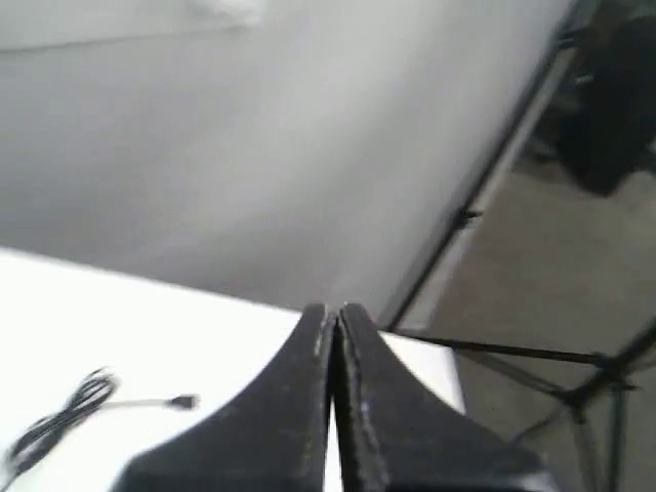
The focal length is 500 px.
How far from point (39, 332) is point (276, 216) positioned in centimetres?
57.3

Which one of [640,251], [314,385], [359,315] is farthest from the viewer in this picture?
[640,251]

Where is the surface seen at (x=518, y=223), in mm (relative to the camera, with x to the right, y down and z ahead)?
(894, -8, 2378)

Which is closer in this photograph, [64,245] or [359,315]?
[359,315]

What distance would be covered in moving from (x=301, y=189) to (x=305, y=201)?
0.104ft

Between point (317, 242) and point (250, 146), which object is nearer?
point (250, 146)

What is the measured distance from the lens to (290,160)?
0.940 metres

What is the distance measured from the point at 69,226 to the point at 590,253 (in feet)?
7.260

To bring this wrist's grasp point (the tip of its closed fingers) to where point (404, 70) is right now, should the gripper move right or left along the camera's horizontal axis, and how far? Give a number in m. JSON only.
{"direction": "right", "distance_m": 0.126}

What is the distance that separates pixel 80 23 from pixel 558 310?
75.39 inches

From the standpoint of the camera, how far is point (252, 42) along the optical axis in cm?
80.5

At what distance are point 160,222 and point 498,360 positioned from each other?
121.3cm

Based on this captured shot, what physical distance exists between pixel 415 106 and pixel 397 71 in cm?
7.5

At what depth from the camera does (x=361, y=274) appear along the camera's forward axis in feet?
3.768

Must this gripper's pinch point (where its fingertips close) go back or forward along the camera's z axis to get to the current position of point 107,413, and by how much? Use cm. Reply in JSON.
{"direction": "forward", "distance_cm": 33.8}

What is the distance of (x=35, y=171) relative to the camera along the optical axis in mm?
928

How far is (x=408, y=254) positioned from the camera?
112.9 centimetres

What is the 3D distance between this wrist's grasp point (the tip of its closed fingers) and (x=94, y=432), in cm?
41.0

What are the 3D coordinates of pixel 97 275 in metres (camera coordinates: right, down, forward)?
(-0.253, 0.055, 0.561)

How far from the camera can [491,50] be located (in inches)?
32.82

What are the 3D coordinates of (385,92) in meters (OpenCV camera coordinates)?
(0.100, -0.227, 0.862)

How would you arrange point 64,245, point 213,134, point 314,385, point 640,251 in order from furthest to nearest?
point 640,251 > point 64,245 > point 213,134 > point 314,385

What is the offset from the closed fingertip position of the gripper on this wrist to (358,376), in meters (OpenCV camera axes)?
(0.003, -0.009, -0.038)

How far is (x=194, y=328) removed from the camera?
0.544 m

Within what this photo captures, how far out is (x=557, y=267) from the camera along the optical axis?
223.0 centimetres

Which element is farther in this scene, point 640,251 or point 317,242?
point 640,251

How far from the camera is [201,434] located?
2.52 inches
